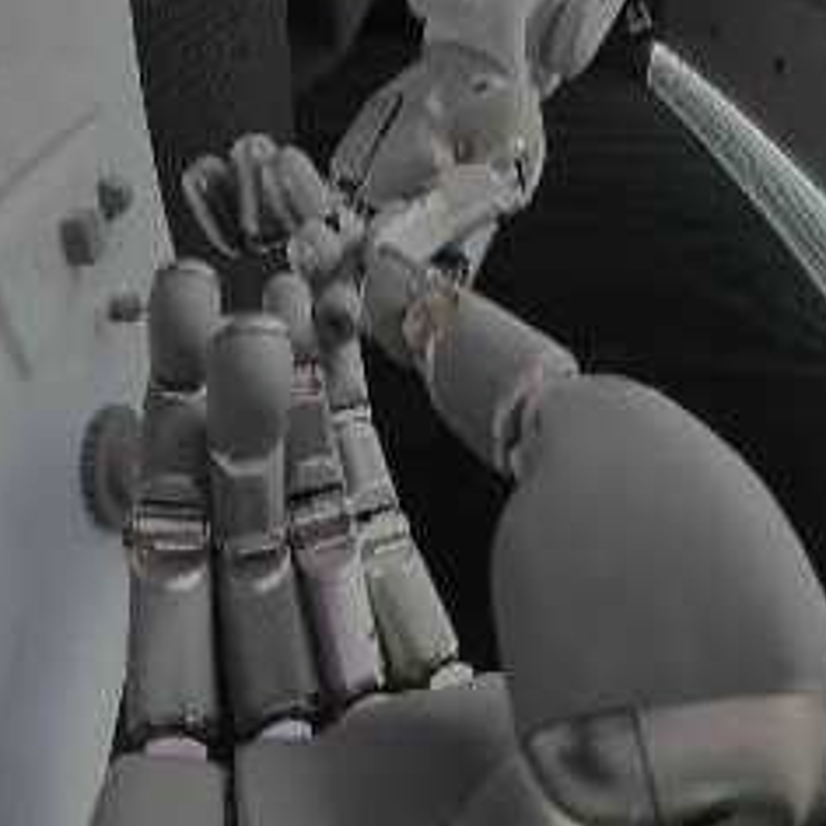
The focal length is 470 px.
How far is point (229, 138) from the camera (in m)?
0.42
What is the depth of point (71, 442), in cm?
20.1
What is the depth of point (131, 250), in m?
0.25
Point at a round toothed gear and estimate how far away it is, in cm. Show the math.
Location: (110, 446)
Endpoints: (110, 407), (110, 530)
Span in pixels = 530 - 407 = 123 px
Real span ≈ 5.8 cm
Distance = focal length × real span / span in pixels = 470 × 5.8 / 123 = 22.2 cm
